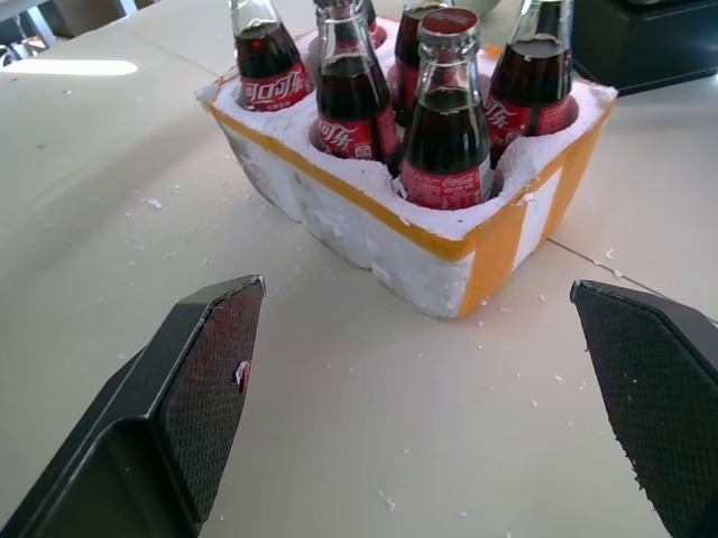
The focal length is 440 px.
Q1. For this image, determine the depth of the cola bottles located at (448,124). [mm] A rough figure will do. Digits only.
A1. 211

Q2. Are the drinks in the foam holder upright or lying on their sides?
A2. Upright

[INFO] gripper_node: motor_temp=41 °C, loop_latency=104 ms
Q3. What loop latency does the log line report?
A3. 104 ms

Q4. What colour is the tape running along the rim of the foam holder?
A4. The tape is orange.

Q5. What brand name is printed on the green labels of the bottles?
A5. The labels are red; they say Coca-Cola

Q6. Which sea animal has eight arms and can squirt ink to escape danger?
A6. The octopus has eight arms and can squirt ink.

Q7. the depth at the crate located at (381,230)? [mm] A rough figure will do. Digits only.
A7. 251

